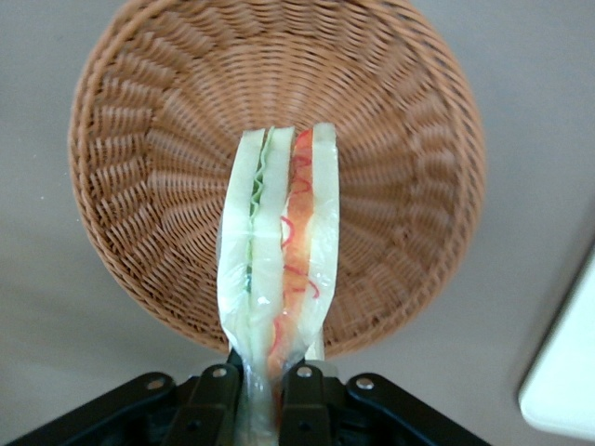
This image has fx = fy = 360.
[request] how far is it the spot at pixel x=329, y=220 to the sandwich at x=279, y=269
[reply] 2.6 cm
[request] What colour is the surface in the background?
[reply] Grey
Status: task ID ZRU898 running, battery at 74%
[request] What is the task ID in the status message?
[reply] The task ID is ZRU898.
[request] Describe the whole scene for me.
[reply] A black gripper holds a sandwich in clear plastic wrapping, with green and red fillings showing between white layers. Behind it is a round, brown woven basket on a grey surface. Part of a white object with a rounded corner shows at the right edge.
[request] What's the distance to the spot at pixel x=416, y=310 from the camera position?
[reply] 27.4 cm
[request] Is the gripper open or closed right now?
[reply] Closed around an item
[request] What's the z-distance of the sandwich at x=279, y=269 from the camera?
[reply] 13.1 cm
